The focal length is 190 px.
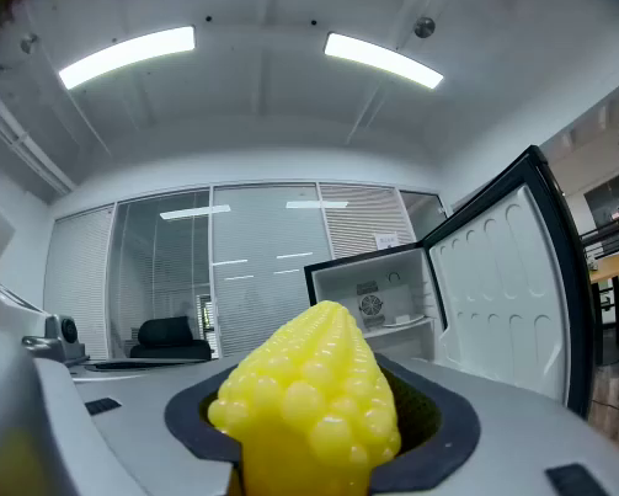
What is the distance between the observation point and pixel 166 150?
1755 mm

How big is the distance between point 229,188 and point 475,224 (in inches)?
77.09

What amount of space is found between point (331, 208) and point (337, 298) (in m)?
1.397

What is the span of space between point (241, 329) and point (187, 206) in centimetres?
128.4

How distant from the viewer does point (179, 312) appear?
1360mm

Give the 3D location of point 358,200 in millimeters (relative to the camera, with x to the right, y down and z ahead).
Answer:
(566, -564, 2098)

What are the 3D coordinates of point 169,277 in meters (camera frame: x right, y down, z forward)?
(-1.252, 0.240, 1.433)

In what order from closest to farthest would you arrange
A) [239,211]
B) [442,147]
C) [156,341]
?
1. [156,341]
2. [239,211]
3. [442,147]

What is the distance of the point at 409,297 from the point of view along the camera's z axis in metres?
0.682

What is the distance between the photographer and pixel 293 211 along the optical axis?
186.4 centimetres

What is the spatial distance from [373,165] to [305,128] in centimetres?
100.7

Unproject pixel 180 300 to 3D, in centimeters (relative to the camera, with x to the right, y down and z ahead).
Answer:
(-112.0, 43.5, 139.2)

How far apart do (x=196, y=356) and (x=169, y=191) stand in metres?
1.613

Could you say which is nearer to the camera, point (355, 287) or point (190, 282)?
point (355, 287)

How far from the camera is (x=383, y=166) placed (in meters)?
2.344

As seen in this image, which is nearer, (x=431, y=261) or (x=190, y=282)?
(x=431, y=261)

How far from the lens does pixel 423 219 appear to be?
7.658 feet

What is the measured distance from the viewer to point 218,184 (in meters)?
1.763

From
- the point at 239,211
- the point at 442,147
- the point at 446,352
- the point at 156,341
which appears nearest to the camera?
the point at 446,352

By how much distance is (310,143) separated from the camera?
2.186 m

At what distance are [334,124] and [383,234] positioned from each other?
1685 mm

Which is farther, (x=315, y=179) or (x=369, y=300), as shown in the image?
(x=315, y=179)

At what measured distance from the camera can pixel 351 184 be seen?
2.130 m
